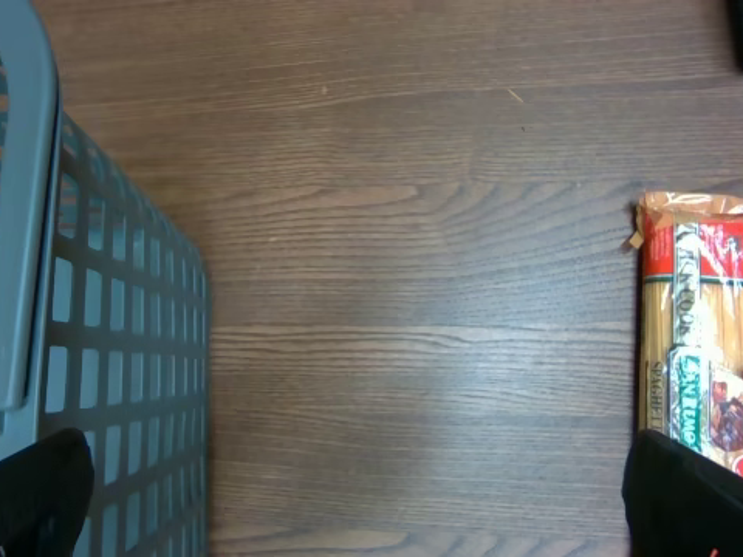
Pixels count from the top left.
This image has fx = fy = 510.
Let me know the depth of the grey plastic lattice basket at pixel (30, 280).
a) 30.4 centimetres
b) 15.9 centimetres
b
The grey plastic lattice basket — how much sideways and how much up or down to line up?
a) 10.1 centimetres right, 0.2 centimetres up
b) 10.1 centimetres left, 0.2 centimetres up
b
